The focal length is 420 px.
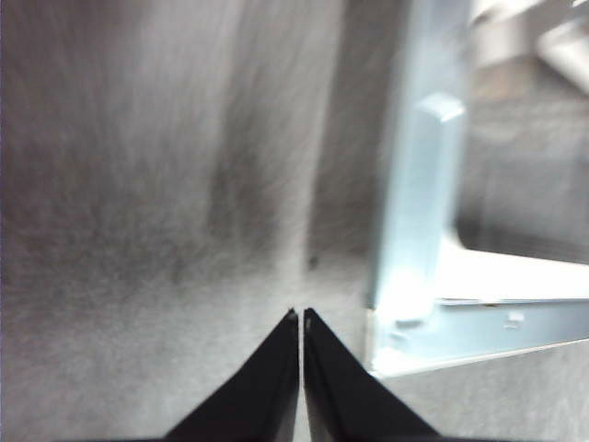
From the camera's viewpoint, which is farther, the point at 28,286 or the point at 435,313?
the point at 435,313

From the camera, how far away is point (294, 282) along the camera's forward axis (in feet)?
0.529

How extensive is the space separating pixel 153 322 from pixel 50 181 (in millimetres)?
50

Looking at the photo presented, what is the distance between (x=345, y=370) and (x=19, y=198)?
0.091m

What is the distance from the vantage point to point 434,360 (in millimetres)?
143

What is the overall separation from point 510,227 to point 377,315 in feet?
0.558

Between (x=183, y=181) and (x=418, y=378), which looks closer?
(x=183, y=181)

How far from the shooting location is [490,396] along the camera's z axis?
0.867 ft

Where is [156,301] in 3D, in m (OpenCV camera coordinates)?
(-0.045, 0.025, 0.130)

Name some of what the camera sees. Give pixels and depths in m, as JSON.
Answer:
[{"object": "lowered door", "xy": [479, 318], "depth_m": 0.162}]

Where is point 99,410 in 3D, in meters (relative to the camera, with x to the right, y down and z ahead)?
(-0.059, 0.055, 0.122)

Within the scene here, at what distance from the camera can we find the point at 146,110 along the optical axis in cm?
12.4

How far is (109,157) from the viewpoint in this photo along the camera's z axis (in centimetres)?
11.9

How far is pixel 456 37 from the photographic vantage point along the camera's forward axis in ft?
0.450

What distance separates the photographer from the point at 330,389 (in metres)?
0.077

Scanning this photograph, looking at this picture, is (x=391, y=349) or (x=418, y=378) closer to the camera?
(x=391, y=349)

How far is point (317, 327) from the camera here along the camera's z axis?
105 mm

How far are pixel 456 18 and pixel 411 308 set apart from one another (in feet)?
0.311
